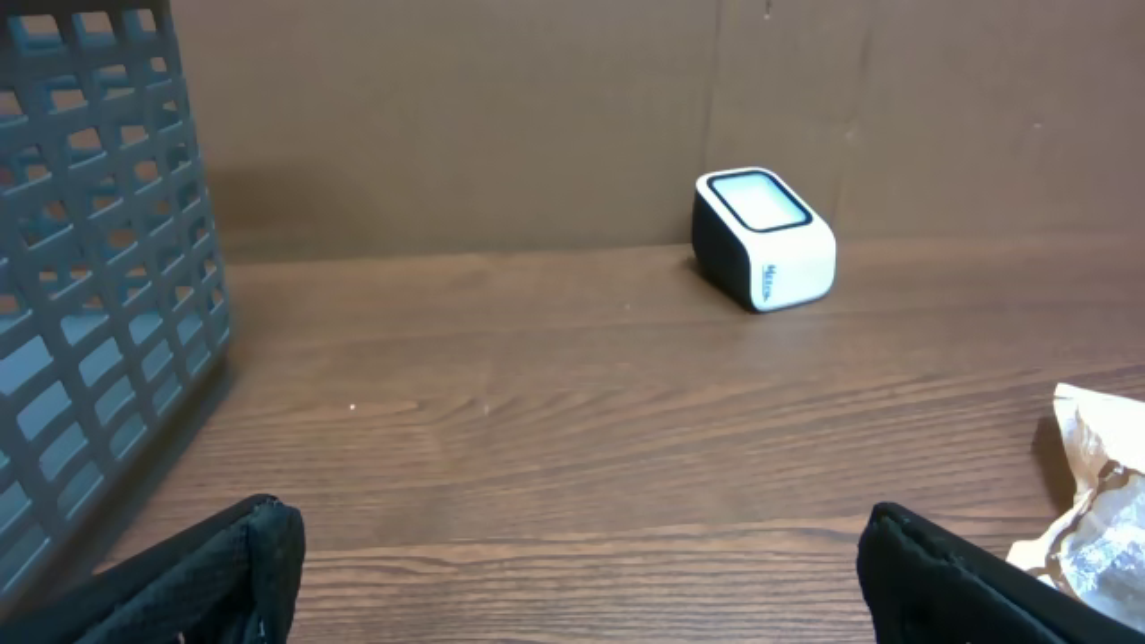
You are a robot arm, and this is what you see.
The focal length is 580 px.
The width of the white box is 12.4 centimetres.
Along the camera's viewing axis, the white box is 47.2 centimetres out.
